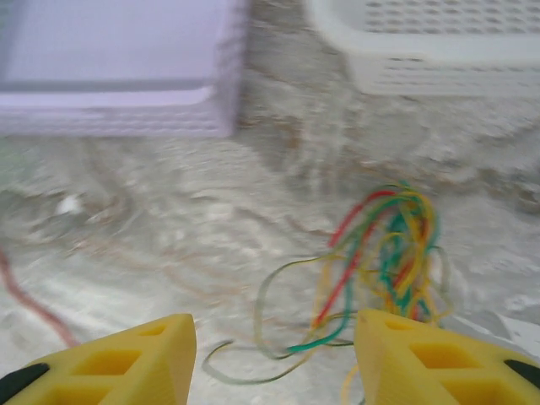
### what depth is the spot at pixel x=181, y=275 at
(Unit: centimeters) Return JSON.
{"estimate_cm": 25.6}

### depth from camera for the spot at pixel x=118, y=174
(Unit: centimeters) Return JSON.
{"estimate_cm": 28.3}

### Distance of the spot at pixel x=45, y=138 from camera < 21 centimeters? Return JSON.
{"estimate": false}

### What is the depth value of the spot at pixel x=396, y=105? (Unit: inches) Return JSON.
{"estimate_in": 10.6}

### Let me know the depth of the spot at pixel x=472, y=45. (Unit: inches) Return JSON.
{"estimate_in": 6.3}

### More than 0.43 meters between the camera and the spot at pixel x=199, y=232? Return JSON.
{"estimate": false}

